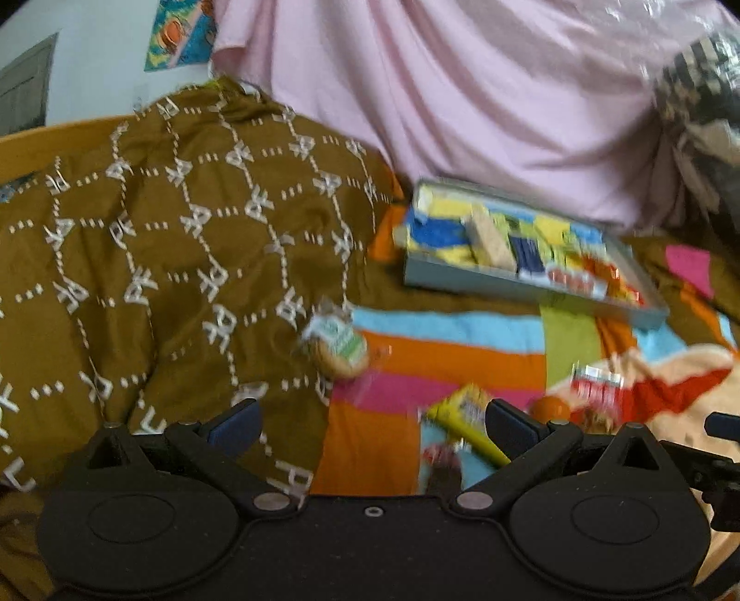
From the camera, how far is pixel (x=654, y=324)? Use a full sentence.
From the lens, pixel (x=654, y=324) is about 32.7 centimeters away.
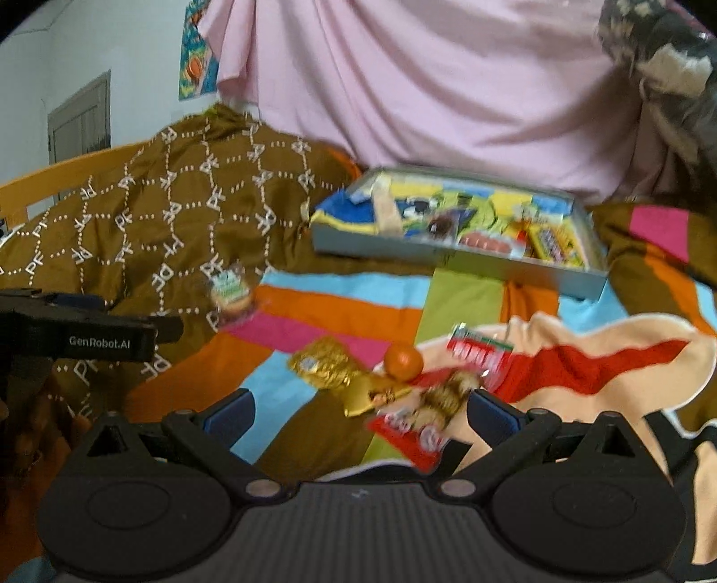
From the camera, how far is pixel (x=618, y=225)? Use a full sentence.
From the lens, pixel (x=618, y=225) is about 31.6 centimeters away.
